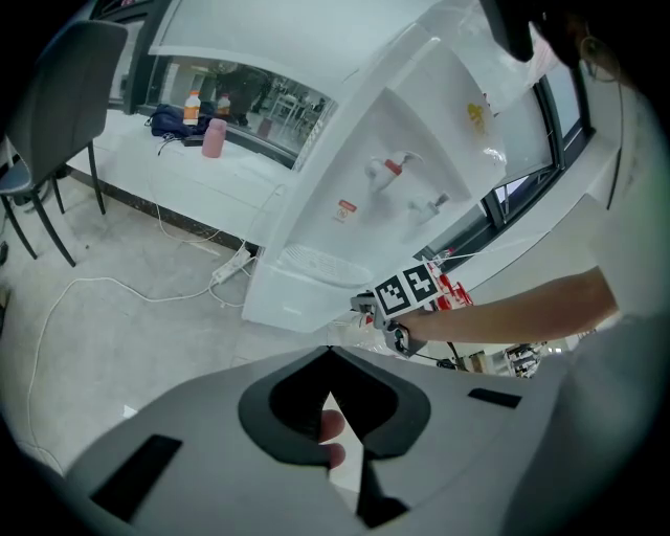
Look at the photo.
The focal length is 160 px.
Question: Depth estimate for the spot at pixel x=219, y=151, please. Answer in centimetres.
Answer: 43.9

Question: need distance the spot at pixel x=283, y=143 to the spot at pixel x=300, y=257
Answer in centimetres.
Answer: 80.9

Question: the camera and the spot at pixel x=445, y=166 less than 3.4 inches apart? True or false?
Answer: false

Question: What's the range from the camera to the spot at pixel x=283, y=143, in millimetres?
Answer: 721

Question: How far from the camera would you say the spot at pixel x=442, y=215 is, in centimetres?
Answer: 26.3

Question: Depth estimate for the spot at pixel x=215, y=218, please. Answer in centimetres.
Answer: 57.0

